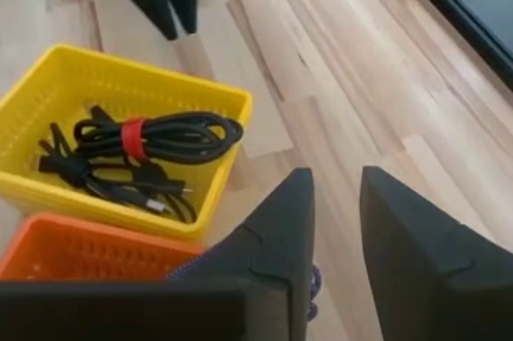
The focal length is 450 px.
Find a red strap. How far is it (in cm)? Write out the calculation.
Position in the image: (131, 128)
Opposite edges: (132, 119), (135, 158)
Size in the image = sqrt((135 - 132)^2 + (158 - 119)^2) = 39 px
True size: about 2.5 cm
Depth = focal length * true size / size in the image = 450 * 2.5 / 39 = 28.8 cm
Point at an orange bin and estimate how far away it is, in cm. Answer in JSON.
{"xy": [64, 247], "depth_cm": 24.7}
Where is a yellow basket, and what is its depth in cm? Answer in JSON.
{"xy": [80, 78], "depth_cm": 34.1}
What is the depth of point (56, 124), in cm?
32.9
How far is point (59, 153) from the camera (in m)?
0.314
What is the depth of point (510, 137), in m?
0.433
